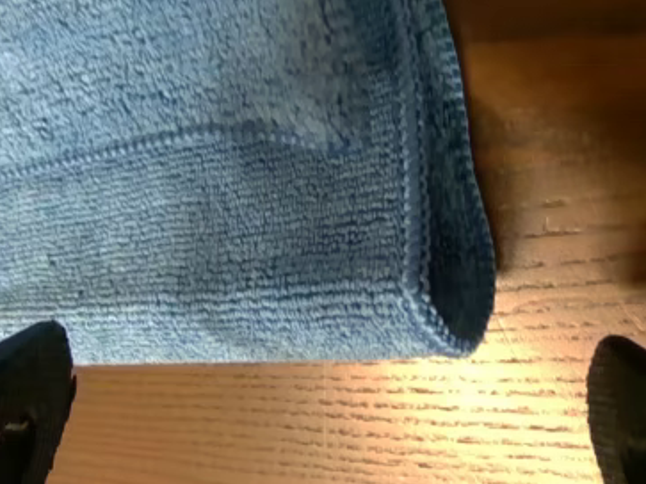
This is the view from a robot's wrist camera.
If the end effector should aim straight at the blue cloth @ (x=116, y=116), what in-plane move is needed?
5.0 cm left and 2.5 cm up.
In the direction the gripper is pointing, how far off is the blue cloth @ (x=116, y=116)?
5.5 cm.
